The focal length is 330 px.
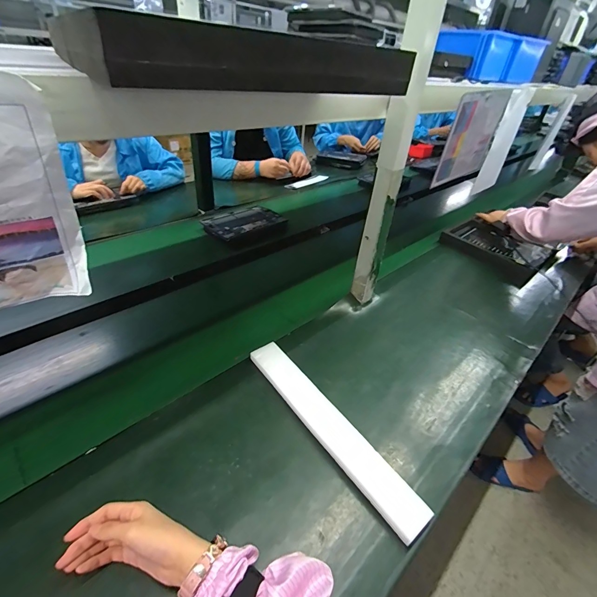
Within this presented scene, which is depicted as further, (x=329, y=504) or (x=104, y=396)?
(x=104, y=396)

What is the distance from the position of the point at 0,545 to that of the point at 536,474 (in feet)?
5.027

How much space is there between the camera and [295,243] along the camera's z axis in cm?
104.9

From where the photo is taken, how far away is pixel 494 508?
3.995 feet

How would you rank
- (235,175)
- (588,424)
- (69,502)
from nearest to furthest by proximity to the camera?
(69,502)
(588,424)
(235,175)

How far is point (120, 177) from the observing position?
1.172 meters

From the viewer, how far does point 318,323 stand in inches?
28.54

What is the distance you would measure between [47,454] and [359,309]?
0.614 metres

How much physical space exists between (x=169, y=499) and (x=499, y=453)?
1.448m

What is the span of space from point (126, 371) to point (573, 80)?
197.8 cm

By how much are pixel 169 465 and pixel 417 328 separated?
56.4cm

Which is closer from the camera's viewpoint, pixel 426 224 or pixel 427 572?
pixel 427 572

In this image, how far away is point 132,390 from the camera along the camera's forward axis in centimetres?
54.2

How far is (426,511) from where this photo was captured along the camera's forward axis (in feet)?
1.441

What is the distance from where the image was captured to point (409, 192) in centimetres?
155.5

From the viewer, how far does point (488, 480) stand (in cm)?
128.4

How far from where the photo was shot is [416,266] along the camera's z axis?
960 millimetres

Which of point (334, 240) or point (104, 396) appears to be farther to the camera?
point (334, 240)

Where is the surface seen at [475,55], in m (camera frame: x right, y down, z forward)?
(0.591, -0.810, 1.095)

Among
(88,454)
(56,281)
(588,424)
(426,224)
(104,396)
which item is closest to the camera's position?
(56,281)

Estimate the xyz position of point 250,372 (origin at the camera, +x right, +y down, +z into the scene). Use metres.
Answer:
(-0.088, 0.136, 0.603)

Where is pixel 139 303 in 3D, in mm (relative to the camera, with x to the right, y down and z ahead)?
(-348, 12, 721)

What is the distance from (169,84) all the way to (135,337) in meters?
0.559
